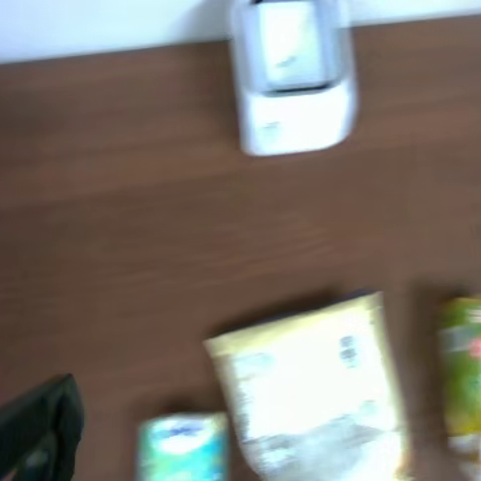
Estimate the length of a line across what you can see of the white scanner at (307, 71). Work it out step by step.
True size ≈ 10.2 cm
Opposite edges: (236, 79), (354, 67)
Apparent size = √((354 − 236)² + (79 − 67)²) = 119 px
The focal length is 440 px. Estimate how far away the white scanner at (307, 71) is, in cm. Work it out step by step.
Depth = focal length × true size ÷ apparent size = 440 × 10.2 ÷ 119 = 37.7 cm
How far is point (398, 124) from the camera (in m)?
0.444
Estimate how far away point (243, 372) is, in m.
0.339
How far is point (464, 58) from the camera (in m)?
0.475
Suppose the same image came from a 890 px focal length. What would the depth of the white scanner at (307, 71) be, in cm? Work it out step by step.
Depth = focal length × true size ÷ apparent size = 890 × 10.2 ÷ 119 = 76.3 cm
